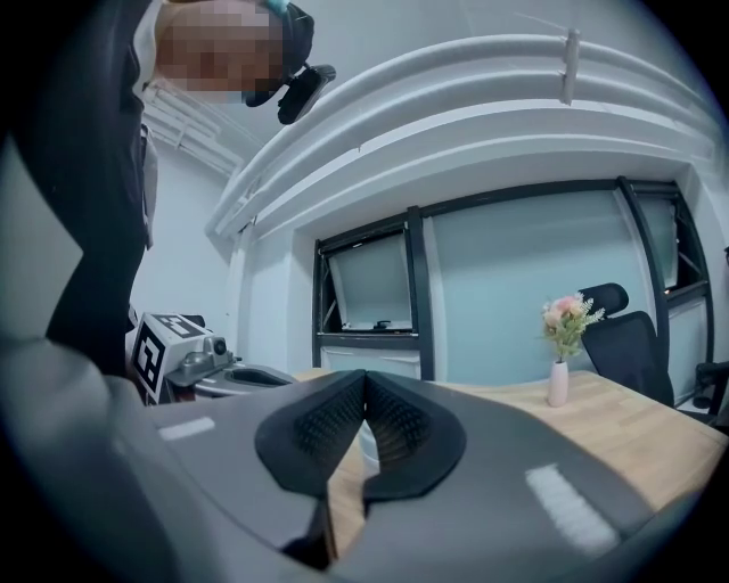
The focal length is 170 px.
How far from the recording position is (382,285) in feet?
4.714

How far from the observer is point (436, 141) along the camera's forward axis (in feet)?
2.583

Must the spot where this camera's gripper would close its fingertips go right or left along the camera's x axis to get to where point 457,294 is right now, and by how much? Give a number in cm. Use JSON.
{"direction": "right", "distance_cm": 57.5}

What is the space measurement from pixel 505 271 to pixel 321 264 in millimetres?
1427

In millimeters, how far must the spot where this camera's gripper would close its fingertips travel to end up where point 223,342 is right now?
168

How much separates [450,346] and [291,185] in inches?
60.99

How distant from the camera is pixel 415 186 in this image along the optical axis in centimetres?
92.3

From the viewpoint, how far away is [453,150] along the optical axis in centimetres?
78.5

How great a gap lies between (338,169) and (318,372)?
1318 millimetres

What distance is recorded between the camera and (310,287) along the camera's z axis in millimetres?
1472

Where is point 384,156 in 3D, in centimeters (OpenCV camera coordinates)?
(10.9, -83.9, 92.7)

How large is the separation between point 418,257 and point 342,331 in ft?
3.321

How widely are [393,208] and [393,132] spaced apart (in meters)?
0.506

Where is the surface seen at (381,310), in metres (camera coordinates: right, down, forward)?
(0.119, 0.188, 1.461)

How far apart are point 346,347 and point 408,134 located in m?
1.517

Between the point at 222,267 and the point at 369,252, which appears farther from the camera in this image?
the point at 222,267

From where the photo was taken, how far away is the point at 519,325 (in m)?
0.786

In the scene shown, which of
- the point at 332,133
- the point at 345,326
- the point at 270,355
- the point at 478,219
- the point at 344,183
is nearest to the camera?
the point at 332,133

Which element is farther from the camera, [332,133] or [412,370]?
[412,370]

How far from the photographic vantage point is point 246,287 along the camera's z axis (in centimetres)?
160.5

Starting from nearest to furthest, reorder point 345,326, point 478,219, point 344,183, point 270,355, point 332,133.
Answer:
point 332,133, point 478,219, point 344,183, point 270,355, point 345,326

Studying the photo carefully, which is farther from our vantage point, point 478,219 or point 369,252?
point 369,252

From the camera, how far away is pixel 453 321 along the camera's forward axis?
0.993 meters

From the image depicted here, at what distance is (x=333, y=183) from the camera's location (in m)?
1.146

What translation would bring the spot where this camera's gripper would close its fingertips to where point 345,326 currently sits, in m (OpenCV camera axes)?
(-0.203, 0.317, 1.536)

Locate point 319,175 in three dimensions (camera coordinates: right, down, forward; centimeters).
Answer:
(-35.7, -84.3, 112.2)

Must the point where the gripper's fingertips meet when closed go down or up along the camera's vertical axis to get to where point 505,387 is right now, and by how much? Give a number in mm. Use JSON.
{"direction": "down", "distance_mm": 321}
